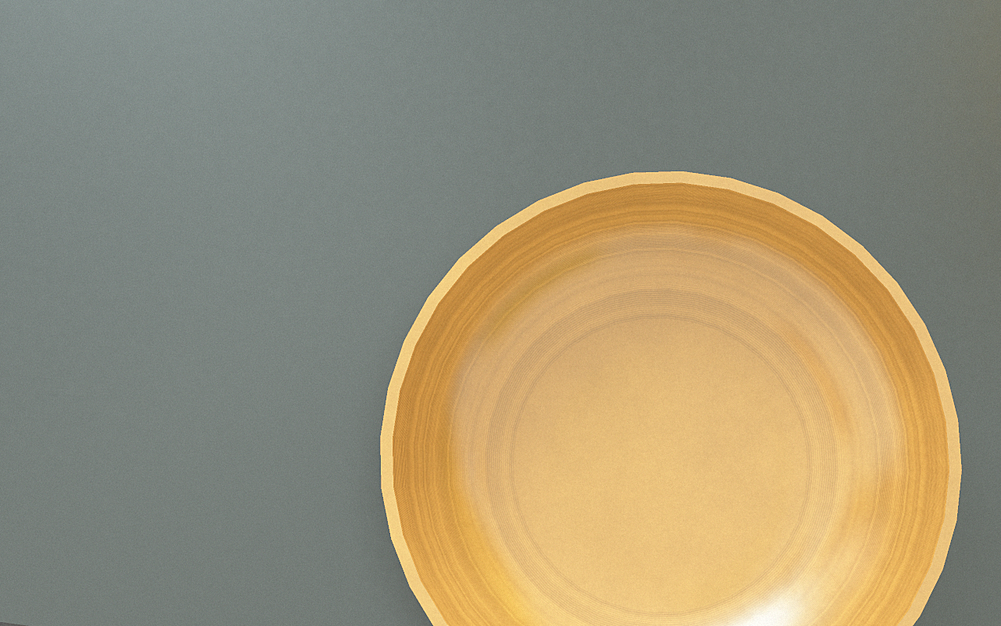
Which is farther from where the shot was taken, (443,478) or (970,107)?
(970,107)

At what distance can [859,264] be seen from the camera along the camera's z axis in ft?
1.45

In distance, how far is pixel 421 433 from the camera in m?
0.45

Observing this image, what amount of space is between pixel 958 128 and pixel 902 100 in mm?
17

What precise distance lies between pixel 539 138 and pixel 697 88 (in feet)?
0.15

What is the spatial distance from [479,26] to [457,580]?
0.15 m

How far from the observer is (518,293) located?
0.46m

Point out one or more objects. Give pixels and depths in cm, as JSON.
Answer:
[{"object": "bowl", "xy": [669, 420], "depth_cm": 46.4}]

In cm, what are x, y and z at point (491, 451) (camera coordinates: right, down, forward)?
(-0.2, 3.6, 46.1)

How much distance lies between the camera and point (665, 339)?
1.536 ft

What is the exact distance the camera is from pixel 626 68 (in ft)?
1.59

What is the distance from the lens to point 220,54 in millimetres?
486

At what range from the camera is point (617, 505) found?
0.46 m

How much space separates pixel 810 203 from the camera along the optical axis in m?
0.48

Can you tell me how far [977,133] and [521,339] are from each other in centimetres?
13.9

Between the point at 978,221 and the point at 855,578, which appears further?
the point at 978,221

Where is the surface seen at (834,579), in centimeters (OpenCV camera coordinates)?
(8.5, 6.8, 45.0)
